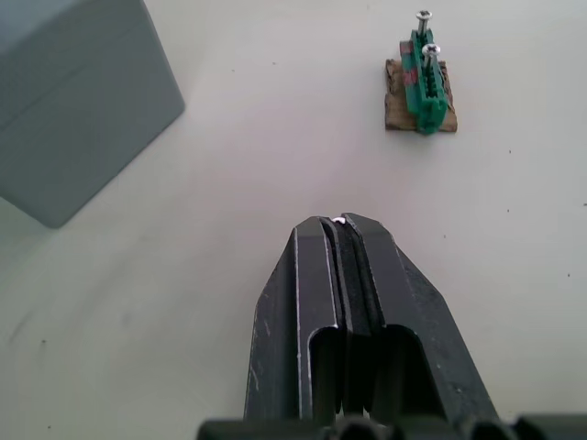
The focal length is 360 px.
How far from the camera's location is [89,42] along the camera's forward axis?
10.5 centimetres

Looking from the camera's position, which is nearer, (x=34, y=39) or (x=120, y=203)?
(x=34, y=39)

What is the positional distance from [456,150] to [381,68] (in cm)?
5.4

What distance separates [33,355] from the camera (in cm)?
10.6

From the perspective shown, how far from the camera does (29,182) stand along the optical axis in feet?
0.361

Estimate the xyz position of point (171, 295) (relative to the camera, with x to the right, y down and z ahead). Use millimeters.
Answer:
(-38, 25, 112)

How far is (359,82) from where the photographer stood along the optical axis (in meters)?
0.157

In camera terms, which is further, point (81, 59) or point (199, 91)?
point (199, 91)

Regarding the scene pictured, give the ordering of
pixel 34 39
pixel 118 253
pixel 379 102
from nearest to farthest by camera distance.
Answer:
pixel 34 39 < pixel 118 253 < pixel 379 102

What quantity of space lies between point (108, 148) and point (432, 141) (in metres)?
0.119

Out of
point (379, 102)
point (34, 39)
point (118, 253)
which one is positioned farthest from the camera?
point (379, 102)

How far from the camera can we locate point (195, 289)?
0.112 m

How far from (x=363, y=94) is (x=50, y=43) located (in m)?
0.111

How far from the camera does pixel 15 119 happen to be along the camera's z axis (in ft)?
0.322

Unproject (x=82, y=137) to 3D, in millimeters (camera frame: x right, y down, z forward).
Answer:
(-69, -26, 117)

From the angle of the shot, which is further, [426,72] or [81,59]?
[426,72]

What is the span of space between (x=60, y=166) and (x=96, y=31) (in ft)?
0.142

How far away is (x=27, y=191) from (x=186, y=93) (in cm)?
7.5

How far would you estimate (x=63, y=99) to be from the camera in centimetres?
10.7

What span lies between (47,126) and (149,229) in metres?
0.043

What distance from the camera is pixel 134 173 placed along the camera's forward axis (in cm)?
13.8

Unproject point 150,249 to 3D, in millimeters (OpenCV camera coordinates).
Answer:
(-48, 11, 121)

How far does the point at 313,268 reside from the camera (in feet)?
0.222
